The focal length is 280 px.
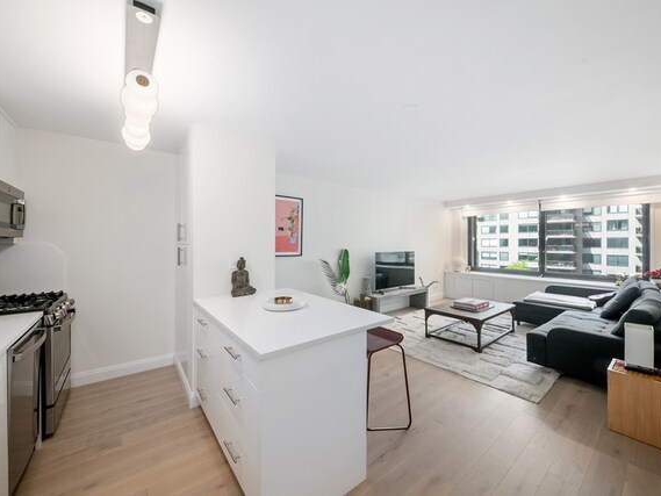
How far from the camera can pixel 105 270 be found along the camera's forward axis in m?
2.71

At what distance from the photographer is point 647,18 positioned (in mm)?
1246

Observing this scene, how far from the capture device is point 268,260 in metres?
2.66

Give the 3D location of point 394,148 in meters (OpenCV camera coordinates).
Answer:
(0.67, -1.05, 2.95)

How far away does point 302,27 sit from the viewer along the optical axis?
129 cm

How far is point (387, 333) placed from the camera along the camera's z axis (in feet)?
6.91

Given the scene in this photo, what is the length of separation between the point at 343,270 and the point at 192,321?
2586mm

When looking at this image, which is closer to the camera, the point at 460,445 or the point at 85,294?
the point at 460,445

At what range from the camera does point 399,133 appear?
2.54 metres

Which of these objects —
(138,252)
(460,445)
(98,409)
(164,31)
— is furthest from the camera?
(138,252)

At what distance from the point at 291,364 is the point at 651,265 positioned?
5940 mm

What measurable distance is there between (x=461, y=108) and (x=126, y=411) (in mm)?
3491

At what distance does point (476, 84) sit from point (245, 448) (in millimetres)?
2430

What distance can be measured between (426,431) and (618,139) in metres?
3.23

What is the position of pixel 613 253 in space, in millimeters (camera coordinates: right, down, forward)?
(4840, 99, 4792)

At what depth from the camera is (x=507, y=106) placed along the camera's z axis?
203 cm

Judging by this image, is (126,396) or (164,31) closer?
(164,31)

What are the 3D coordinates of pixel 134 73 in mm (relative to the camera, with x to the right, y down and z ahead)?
(-817, -725, 1174)

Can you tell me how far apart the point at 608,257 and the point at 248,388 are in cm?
630

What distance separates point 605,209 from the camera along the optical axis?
16.0 feet

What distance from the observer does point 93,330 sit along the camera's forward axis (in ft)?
8.73

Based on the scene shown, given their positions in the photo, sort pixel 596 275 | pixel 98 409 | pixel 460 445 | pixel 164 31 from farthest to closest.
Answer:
pixel 596 275 → pixel 98 409 → pixel 460 445 → pixel 164 31

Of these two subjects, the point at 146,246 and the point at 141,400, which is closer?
the point at 141,400
